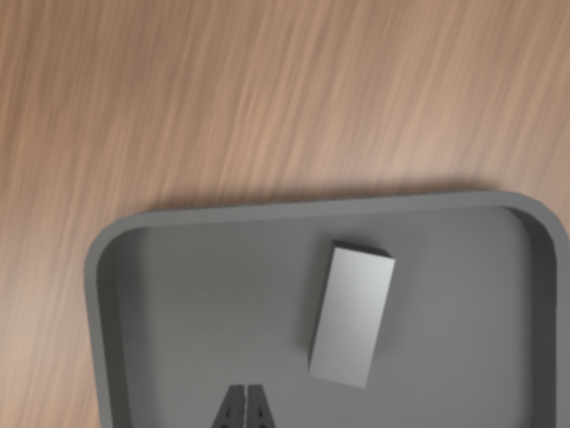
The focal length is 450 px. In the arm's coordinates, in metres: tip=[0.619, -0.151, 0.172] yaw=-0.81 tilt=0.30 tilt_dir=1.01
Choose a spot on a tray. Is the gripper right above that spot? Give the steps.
Tray: pixel (253, 317)
Going straight down, the gripper lands at: (270, 298)
Gap right in the picture ~ -0.010 m
Gap up in the picture ~ -0.012 m
Picture right, in the arm's axes = (cos(yaw), sin(yaw)) = (cos(-0.81), sin(-0.81)) = (0.689, -0.724)
Picture up, in the arm's axes = (-sin(yaw), cos(yaw)) = (0.724, 0.689)
Move = gap right * picture right + gap up * picture up = -0.010 * (0.689, -0.724) + (-0.012) * (0.724, 0.689) = (-0.016, -0.001) m
New position = tip + move = (0.619, -0.151) + (-0.016, -0.001) = (0.603, -0.152) m
Length of the move = sqrt((-0.016)**2 + (-0.001)**2) = 0.016 m
Lined up (within 0.02 m)? 0.016 < 0.02, so yes
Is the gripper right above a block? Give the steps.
Block: pixel (349, 312)
Going straight down, the gripper lands at: (270, 298)
Gap right in the picture ~ 0.045 m
Gap up in the picture ~ 0.000 m
Picture right, in the arm's axes = (cos(yaw), sin(yaw)) = (cos(-0.81), sin(-0.81)) = (0.689, -0.724)
Picture up, in the arm's axes = (-sin(yaw), cos(yaw)) = (0.724, 0.689)
Move = gap right * picture right + gap up * picture up = 0.045 * (0.689, -0.724) + 0.000 * (0.724, 0.689) = (0.031, -0.033) m
New position = tip + move = (0.619, -0.151) + (0.031, -0.033) = (0.650, -0.184) m
Length of the move = sqrt(0.031**2 + (-0.033)**2) = 0.045 m
Lined up (within 0.02 m)? 0.045 >= 0.02, so no
